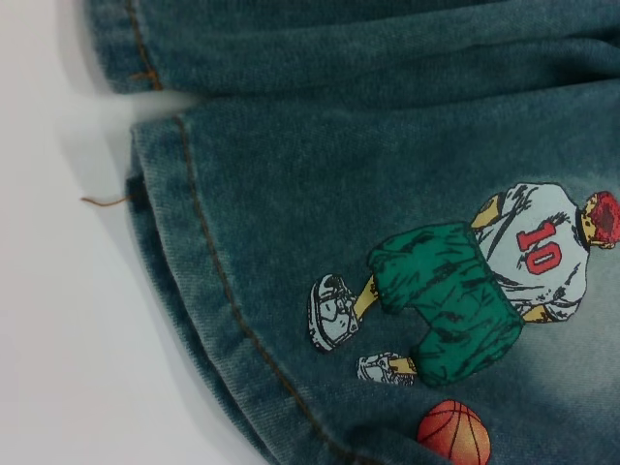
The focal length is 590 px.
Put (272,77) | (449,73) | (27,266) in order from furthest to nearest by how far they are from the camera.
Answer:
(449,73) → (272,77) → (27,266)

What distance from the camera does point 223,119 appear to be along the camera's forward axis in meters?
0.204

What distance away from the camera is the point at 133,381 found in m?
0.190

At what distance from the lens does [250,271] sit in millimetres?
205

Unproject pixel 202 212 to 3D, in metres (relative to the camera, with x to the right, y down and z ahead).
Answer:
(-0.034, -0.008, 0.199)

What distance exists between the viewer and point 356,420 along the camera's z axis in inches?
8.43

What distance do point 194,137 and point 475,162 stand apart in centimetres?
12.3

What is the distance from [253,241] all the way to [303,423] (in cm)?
6.6

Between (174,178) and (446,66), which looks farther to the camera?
(446,66)

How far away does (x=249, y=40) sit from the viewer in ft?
0.700

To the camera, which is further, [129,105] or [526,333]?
[526,333]

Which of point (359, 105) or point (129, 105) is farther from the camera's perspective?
point (359, 105)

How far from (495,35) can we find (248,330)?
0.153 m

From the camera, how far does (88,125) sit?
193 mm

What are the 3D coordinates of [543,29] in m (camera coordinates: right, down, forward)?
(0.100, -0.086, 0.248)

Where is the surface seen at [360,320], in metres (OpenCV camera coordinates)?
(0.022, 0.032, 0.222)

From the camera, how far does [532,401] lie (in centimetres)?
24.7

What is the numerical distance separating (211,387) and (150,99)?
0.100 metres

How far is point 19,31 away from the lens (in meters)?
0.189

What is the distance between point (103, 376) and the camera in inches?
7.32

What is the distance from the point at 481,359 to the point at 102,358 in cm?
14.5

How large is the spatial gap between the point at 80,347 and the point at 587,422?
0.210 metres

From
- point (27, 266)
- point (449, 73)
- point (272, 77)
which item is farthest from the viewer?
point (449, 73)
